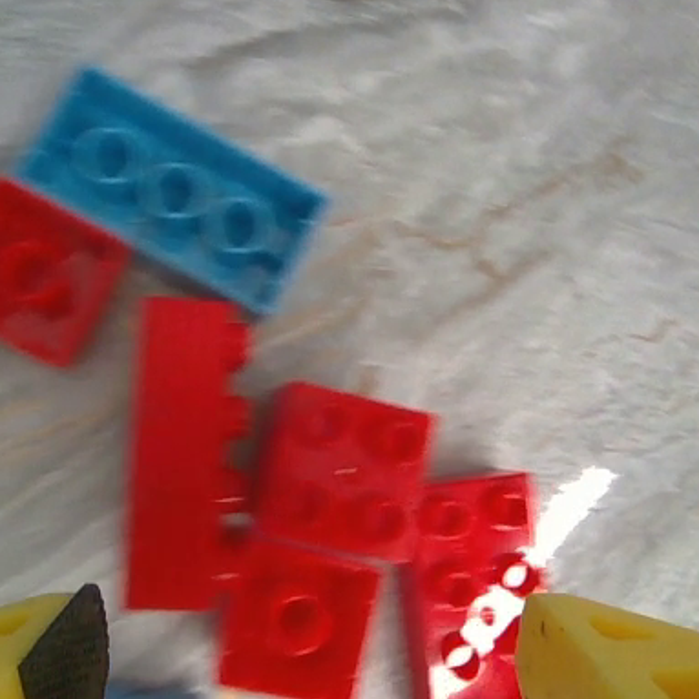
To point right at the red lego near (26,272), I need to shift 6.1 centimeters to the left and 2.3 centimeters up.
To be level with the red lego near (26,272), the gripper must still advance 7.9 centimeters.
